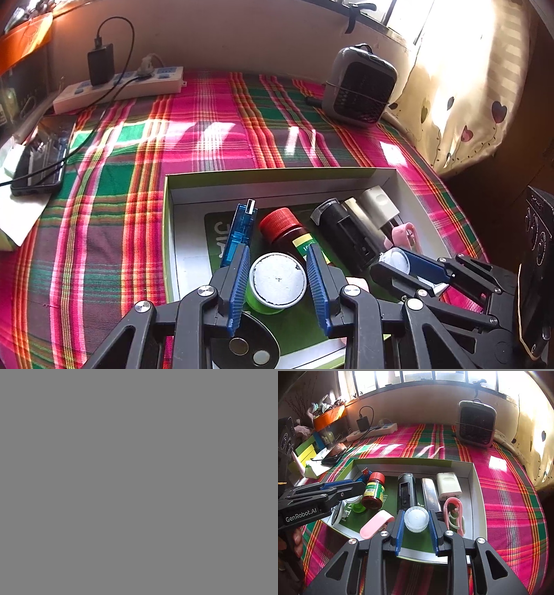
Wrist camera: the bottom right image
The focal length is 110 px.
* **pixel (327,506) camera distance:** 0.065 m
* **the box at (476,481) camera distance:** 0.137 m
* **pixel (431,423) camera distance:** 0.416 m
* **pixel (436,542) camera distance:** 0.071 m
